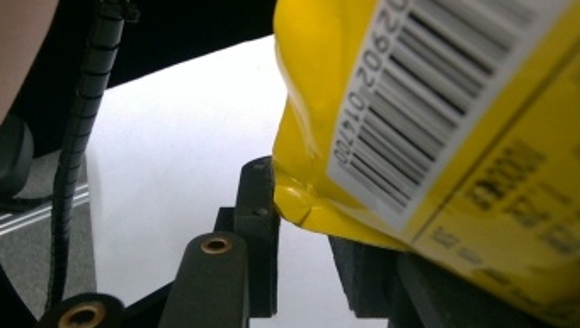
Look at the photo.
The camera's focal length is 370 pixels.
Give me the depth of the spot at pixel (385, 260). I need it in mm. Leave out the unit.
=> 79
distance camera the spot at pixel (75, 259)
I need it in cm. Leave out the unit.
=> 96.6
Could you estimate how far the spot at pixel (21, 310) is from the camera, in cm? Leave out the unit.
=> 33.1
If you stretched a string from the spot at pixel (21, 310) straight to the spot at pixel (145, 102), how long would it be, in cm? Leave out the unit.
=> 22.7
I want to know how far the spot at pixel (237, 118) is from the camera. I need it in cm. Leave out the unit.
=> 31.6
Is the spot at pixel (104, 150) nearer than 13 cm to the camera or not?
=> no
